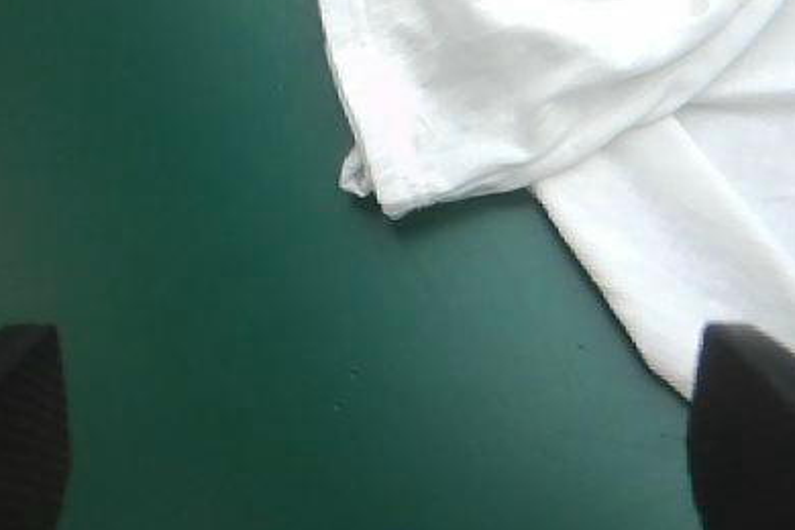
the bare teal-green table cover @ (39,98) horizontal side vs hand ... Left.
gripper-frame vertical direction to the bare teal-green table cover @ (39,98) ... Down.
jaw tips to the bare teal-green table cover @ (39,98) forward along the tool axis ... 34cm.
